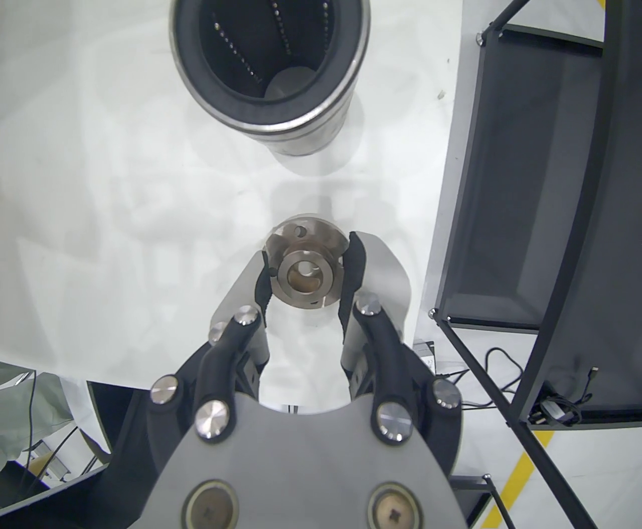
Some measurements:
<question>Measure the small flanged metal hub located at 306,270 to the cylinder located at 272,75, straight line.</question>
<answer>9.9 centimeters.</answer>
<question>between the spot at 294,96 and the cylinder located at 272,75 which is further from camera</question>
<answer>The cylinder located at 272,75.</answer>
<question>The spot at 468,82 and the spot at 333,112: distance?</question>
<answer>81.4 centimeters.</answer>
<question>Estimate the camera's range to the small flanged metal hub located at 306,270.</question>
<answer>11.9 centimeters.</answer>
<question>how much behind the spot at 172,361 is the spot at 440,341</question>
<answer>64.3 centimeters.</answer>
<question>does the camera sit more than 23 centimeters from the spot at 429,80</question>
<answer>No.</answer>
